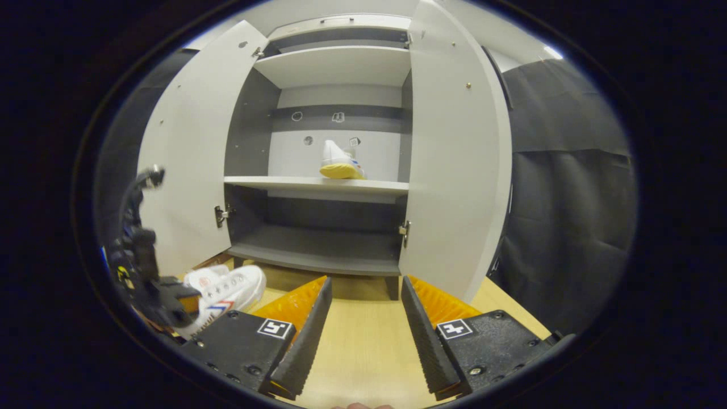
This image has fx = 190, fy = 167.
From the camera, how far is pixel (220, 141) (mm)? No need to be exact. 319 mm
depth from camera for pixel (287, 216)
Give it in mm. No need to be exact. 643 mm
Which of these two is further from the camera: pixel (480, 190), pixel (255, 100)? pixel (255, 100)
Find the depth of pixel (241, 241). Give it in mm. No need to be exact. 435 mm
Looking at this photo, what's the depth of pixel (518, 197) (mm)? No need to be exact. 748 mm
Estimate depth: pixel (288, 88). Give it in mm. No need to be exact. 552 mm
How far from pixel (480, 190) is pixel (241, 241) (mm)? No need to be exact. 564 mm
